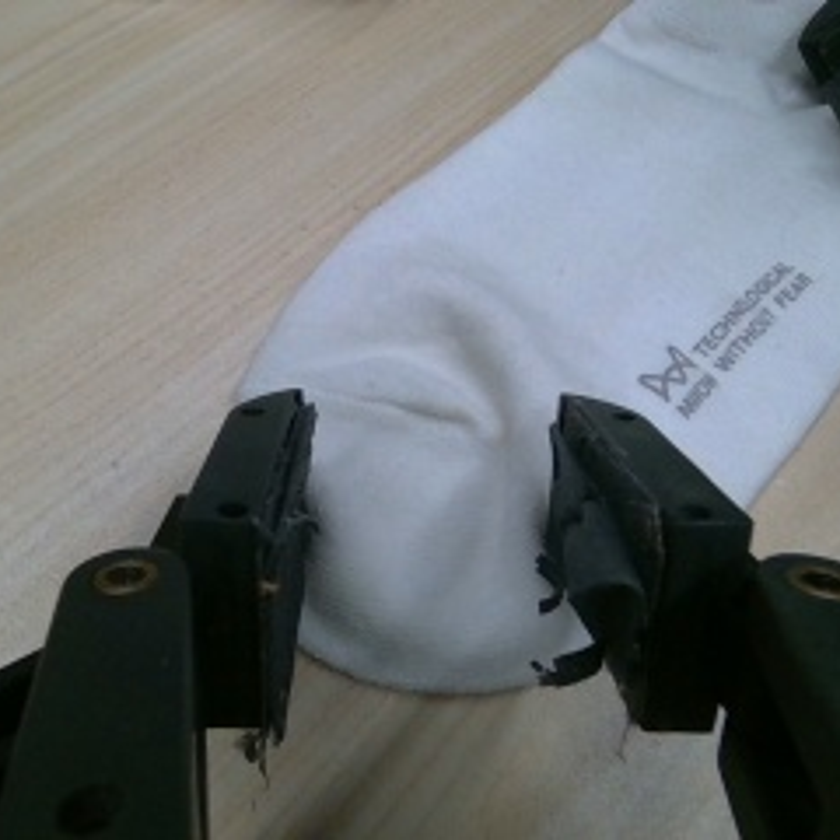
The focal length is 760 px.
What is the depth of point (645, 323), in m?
0.132
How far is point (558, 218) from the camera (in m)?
0.142
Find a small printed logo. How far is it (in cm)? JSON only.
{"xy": [673, 376], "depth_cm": 12.5}
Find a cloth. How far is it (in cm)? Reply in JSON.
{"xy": [652, 253], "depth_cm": 14.0}
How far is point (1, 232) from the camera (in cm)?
13.4
